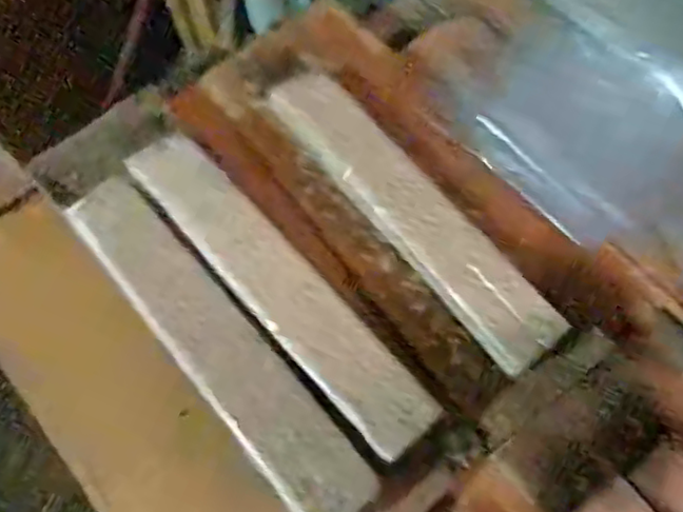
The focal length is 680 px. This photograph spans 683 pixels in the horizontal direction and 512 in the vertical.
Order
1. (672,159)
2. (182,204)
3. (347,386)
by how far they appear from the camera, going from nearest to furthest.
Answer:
(347,386) → (182,204) → (672,159)

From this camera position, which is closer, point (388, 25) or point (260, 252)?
point (260, 252)

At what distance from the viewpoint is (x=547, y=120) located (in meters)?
0.804

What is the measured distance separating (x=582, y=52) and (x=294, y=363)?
496 mm

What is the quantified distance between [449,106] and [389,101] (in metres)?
0.069

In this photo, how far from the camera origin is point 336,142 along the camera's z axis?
694 millimetres

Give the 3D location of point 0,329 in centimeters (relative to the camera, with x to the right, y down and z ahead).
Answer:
(-33.2, 7.1, 65.9)

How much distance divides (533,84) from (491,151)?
0.363ft

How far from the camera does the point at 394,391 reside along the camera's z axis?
0.568 meters

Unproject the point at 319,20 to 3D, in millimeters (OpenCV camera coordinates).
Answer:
(-26, -283, 812)

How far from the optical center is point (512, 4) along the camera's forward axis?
83.8 cm

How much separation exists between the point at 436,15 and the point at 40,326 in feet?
1.901

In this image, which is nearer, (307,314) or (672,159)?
(307,314)

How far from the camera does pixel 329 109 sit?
69.9cm

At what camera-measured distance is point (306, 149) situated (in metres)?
0.699

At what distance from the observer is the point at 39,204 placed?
677mm

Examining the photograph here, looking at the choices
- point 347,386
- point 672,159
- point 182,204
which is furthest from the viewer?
point 672,159

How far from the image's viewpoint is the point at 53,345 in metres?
0.673

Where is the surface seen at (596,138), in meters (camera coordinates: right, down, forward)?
(0.297, -0.137, 0.794)

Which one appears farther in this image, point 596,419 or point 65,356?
point 65,356

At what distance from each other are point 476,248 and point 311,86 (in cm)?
23.9

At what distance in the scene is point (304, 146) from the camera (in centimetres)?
70.1

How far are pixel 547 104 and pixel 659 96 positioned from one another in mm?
119
